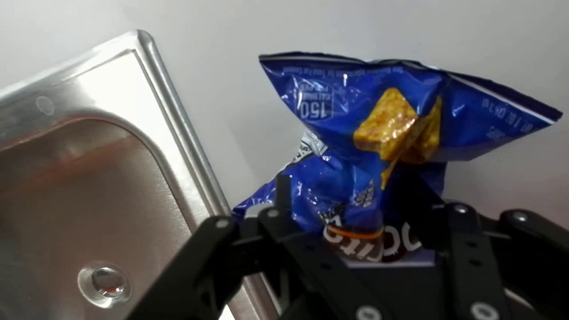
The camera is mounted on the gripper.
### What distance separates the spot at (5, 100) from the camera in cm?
22.1

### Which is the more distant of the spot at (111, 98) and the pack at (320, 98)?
spot at (111, 98)

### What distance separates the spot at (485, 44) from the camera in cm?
20.2

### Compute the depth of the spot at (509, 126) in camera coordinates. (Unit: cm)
13.1

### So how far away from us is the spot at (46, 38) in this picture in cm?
22.1

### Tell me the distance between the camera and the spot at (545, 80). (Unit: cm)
20.5

